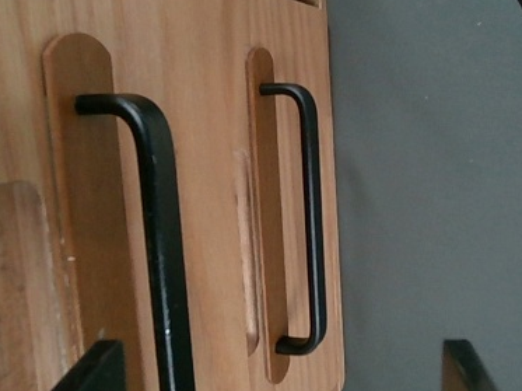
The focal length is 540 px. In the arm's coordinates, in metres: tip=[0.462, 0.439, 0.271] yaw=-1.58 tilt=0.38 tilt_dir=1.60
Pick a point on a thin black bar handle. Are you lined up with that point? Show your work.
Thin black bar handle: at (132, 108)
Going straight down, the gripper lands at: (441, 180)
Offset right in the picture ~ -0.057 m
Offset up in the picture ~ 0.069 m
Picture right, in the arm's axes = (cos(yaw), sin(yaw)) = (cos(-1.58), sin(-1.58)) = (-0.009, -1.000)
Picture up, in the arm's axes = (-sin(yaw), cos(yaw)) = (1.000, -0.009)
Move = offset right * picture right + offset up * picture up = -0.057 * (-0.009, -1.000) + 0.069 * (1.000, -0.009) = (0.070, 0.056) m
Goal = tip + move = (0.462, 0.439) + (0.070, 0.056) = (0.532, 0.495) m
Distance to move = sqrt(0.070**2 + 0.056**2) = 0.090 m
Lined up (within 0.02 m)? 0.090 >= 0.02, so no
